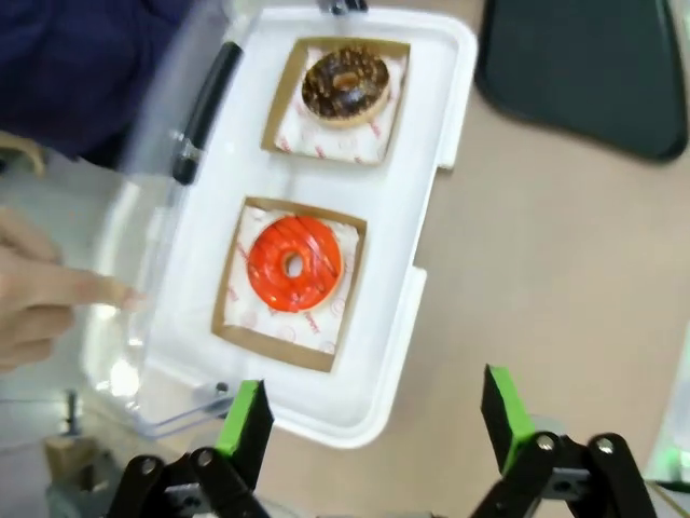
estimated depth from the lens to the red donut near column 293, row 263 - 37.0 centimeters
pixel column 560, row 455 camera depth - 8.2 centimeters
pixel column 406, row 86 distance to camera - 38.0 centimeters
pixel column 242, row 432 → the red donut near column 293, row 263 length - 27.1 centimeters
